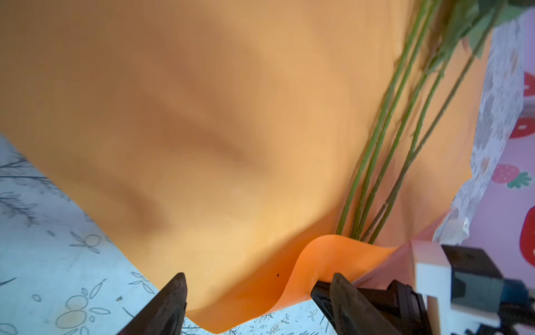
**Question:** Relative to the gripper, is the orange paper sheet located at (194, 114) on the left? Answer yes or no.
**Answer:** yes

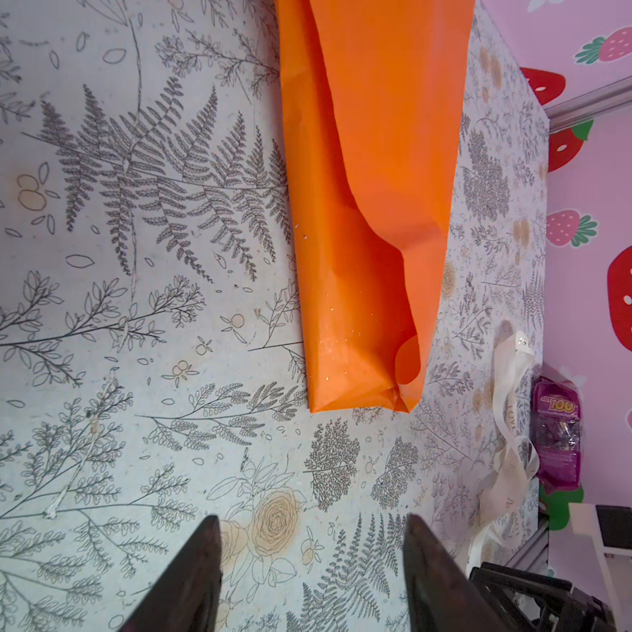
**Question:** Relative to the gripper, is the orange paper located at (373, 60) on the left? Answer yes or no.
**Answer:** no

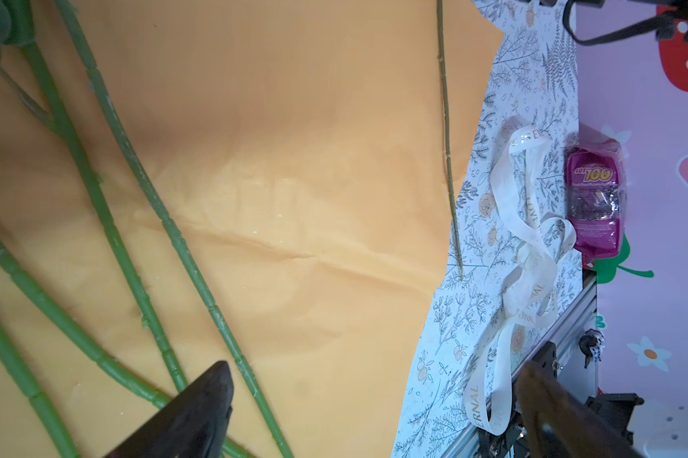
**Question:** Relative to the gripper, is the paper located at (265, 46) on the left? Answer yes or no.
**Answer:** yes

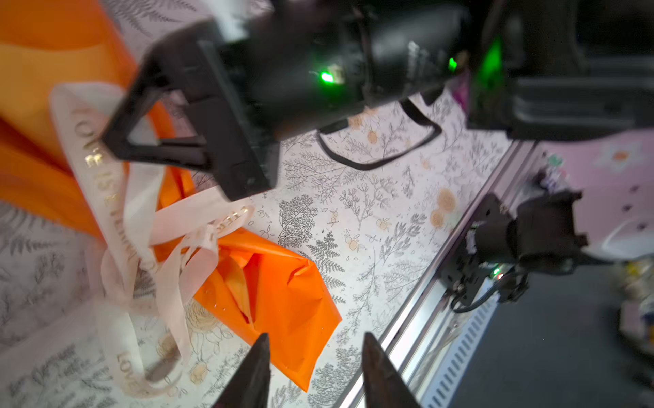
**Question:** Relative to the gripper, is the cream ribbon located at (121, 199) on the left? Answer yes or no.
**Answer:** yes

